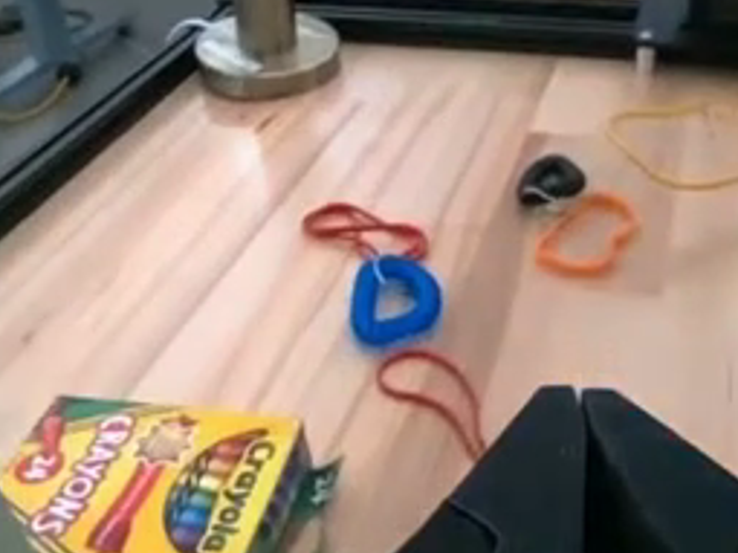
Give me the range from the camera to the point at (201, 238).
50.0 cm.
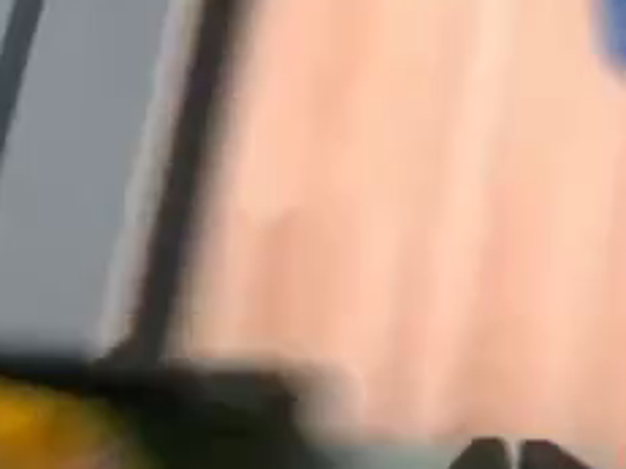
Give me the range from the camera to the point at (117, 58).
173.4 cm.
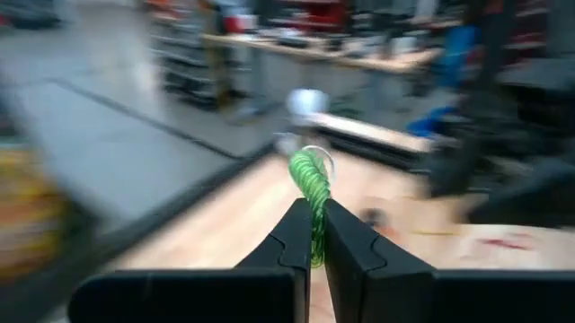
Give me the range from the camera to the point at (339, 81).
345.1 cm.
